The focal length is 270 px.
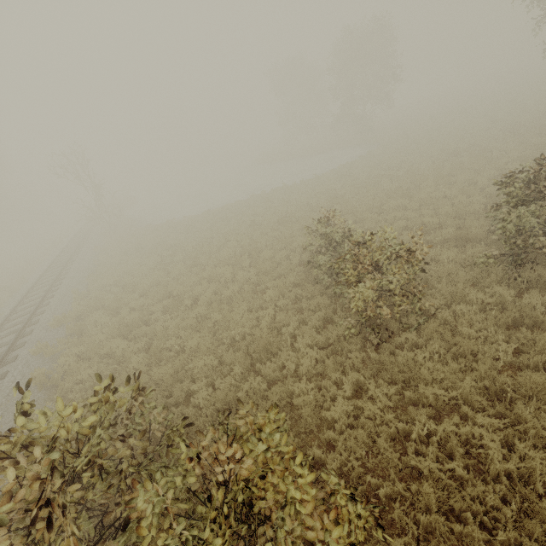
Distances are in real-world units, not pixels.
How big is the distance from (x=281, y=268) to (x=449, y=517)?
8544 millimetres

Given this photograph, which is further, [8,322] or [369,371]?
[8,322]

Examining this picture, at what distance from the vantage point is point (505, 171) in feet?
42.8

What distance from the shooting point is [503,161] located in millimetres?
14000

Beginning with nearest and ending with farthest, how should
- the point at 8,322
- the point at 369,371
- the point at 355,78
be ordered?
the point at 369,371 → the point at 8,322 → the point at 355,78

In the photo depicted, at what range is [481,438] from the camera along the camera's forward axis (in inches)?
179

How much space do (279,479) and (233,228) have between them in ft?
51.9

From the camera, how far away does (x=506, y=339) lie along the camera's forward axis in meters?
5.89

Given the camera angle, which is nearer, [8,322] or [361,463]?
[361,463]

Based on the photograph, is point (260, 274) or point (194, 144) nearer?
point (260, 274)

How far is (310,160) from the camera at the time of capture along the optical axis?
1332 inches

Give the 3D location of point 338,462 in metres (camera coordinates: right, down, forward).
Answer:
(1.15, 3.35, 4.82)

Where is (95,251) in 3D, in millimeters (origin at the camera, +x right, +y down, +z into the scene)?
(-15057, -1842, 23109)

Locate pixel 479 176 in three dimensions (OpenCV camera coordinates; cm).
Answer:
(990, -465, 1312)

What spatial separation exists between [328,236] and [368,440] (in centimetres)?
588

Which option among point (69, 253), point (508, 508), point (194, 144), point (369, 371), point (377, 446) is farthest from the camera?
point (194, 144)

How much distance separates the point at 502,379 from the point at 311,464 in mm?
3803

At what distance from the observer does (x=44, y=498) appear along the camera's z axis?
2396 mm

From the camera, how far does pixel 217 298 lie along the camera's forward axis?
10883 mm
